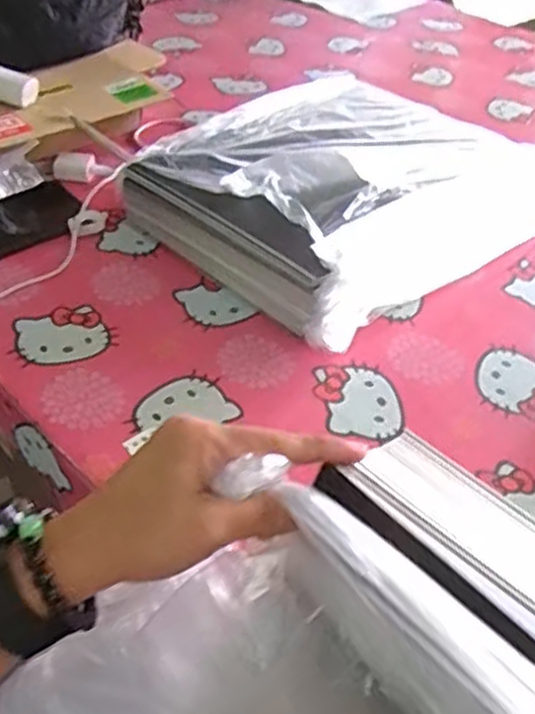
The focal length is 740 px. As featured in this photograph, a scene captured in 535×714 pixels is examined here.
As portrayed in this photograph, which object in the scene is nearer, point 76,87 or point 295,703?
point 295,703

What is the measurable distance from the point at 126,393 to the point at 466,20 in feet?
3.758

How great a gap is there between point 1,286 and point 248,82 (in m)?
0.582

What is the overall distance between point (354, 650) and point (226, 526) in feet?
0.233

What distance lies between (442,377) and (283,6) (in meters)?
0.976

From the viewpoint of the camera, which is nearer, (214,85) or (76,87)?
(76,87)

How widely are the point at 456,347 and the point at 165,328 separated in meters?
0.268

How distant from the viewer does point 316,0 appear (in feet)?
4.602

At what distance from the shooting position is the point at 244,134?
800mm

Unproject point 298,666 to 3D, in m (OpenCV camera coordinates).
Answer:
(0.013, 0.126, 0.308)

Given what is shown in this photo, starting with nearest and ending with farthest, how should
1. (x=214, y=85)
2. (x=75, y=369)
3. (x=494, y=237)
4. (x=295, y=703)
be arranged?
(x=295, y=703) < (x=75, y=369) < (x=494, y=237) < (x=214, y=85)

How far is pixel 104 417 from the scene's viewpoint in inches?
23.23

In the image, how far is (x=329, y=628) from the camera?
311mm

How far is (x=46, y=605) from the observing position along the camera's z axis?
312 millimetres

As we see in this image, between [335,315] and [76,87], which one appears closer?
[335,315]

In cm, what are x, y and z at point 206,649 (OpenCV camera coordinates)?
(-2.7, 12.8, 33.0)

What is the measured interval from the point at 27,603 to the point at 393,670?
5.94 inches

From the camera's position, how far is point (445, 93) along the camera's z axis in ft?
3.730

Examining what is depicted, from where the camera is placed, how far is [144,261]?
2.456 feet

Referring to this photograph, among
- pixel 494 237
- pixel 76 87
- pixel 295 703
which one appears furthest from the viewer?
pixel 76 87

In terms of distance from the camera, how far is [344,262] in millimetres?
640

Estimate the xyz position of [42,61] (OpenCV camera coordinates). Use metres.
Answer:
(-0.278, -0.366, 0.898)

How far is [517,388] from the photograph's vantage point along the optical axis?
2.142 ft
